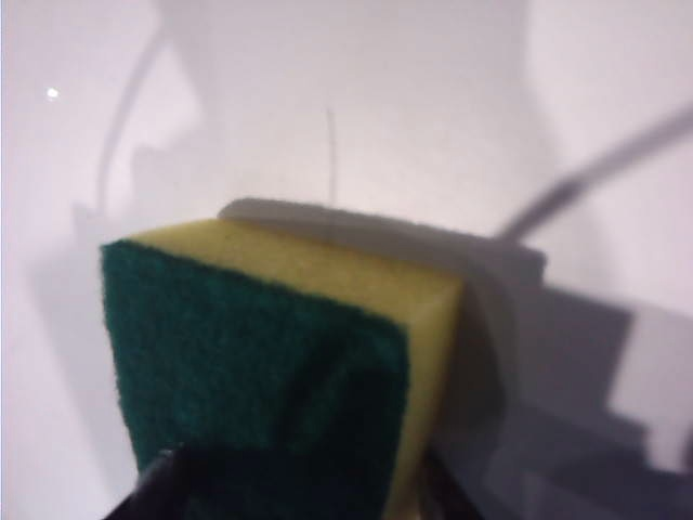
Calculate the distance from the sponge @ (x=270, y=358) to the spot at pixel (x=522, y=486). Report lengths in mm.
55mm

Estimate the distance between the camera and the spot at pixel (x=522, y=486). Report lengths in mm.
95mm

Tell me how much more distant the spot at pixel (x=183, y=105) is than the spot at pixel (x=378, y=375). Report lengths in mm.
44mm

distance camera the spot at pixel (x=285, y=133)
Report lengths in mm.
104mm

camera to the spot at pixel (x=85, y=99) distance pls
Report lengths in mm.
133mm

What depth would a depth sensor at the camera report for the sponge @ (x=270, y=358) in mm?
82mm

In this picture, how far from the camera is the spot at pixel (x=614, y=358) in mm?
82mm

